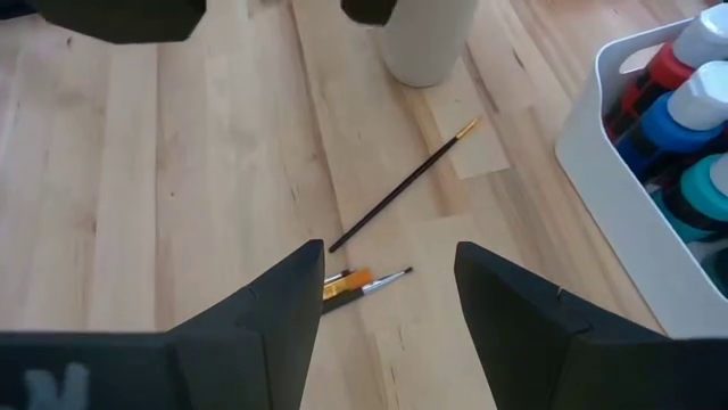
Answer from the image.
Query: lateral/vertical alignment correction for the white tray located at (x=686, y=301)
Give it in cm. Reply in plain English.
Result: Getting the TCP in line with the white tray takes 16.7 centimetres right and 6.2 centimetres down.
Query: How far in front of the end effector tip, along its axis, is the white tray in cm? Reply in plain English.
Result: Along the gripper's pointing direction, the white tray lies ahead of the fingertips by 7.3 centimetres.
